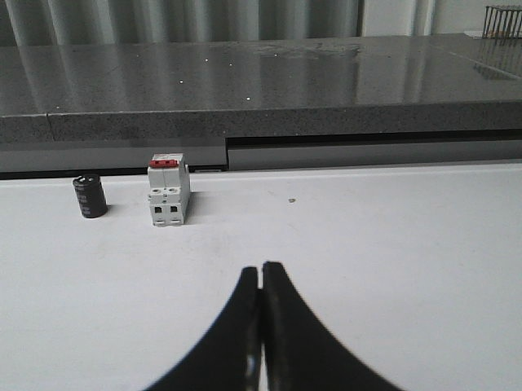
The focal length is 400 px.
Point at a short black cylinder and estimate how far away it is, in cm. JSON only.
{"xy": [87, 185], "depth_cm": 46.5}
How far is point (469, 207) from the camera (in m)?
0.485
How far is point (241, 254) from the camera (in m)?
0.415
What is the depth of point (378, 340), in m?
0.315
